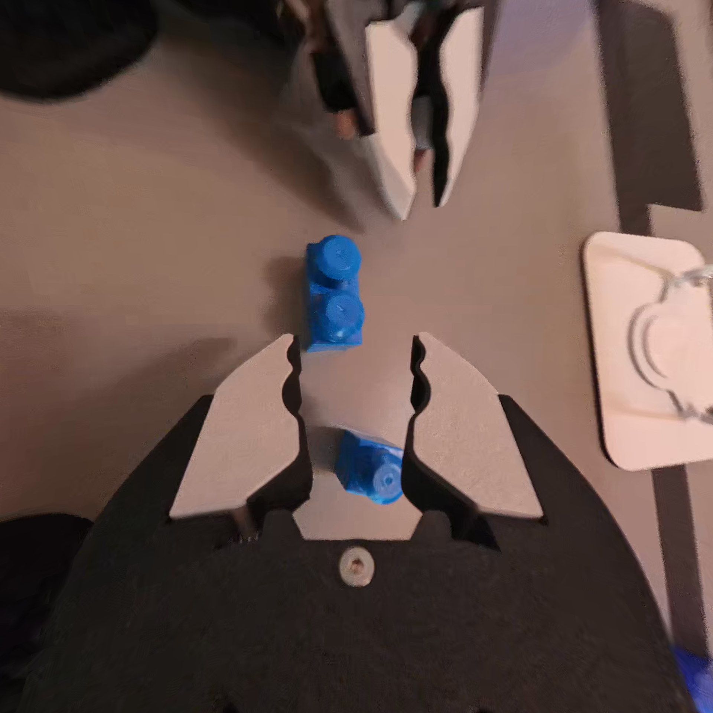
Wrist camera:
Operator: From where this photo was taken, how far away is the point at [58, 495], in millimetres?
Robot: 170
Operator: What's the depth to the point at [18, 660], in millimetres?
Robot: 144
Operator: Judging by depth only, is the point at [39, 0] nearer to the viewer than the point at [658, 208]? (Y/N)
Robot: Y
